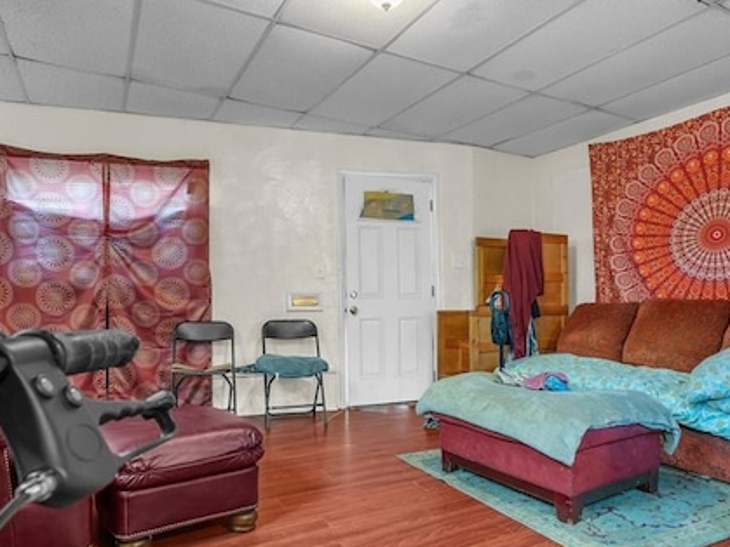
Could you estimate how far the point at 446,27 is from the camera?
297 centimetres

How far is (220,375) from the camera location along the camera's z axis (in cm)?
439

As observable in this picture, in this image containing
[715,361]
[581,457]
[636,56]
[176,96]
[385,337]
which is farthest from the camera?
[385,337]

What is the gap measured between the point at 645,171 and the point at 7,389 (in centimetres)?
469

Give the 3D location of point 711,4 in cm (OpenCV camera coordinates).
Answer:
(174, -135, 267)

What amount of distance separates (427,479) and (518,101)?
109 inches

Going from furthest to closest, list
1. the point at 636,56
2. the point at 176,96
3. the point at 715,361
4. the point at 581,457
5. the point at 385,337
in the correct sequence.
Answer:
1. the point at 385,337
2. the point at 176,96
3. the point at 636,56
4. the point at 715,361
5. the point at 581,457

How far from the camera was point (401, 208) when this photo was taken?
4.98 m

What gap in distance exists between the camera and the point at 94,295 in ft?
13.7

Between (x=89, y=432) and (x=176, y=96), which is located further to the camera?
(x=176, y=96)

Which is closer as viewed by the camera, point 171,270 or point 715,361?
point 715,361

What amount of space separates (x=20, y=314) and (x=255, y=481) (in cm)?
265

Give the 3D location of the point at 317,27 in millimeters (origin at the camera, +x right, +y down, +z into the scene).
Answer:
(-239, -1306, 3006)

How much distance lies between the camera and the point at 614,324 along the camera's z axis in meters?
4.07

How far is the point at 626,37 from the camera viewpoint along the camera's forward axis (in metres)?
3.01

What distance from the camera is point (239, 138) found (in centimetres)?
465

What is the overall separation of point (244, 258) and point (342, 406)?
5.03ft

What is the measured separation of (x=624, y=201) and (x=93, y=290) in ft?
13.9

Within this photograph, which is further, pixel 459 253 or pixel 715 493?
pixel 459 253

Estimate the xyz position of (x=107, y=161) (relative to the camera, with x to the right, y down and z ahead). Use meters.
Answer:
(-1.91, -0.82, 4.26)

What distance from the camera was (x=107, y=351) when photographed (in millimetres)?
491

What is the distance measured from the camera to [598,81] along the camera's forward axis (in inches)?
141

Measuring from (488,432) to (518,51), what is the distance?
2209 millimetres
